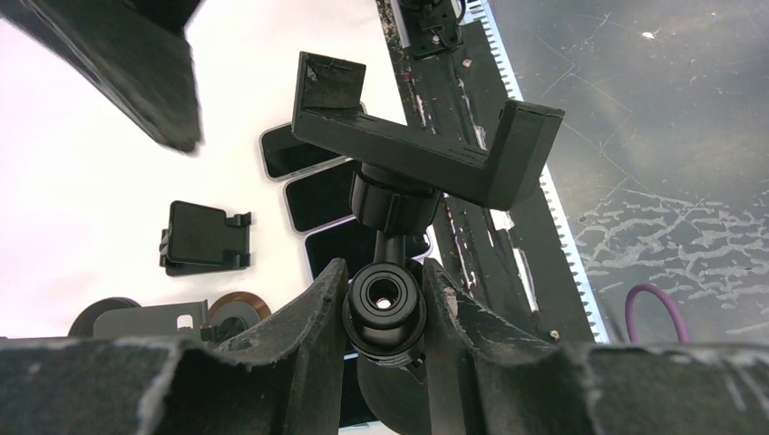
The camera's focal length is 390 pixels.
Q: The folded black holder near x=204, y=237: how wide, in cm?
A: 7 cm
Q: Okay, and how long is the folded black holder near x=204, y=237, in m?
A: 0.10 m
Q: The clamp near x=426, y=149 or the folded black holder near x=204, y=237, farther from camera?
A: The folded black holder
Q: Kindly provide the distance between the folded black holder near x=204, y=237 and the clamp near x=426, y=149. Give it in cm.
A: 42 cm
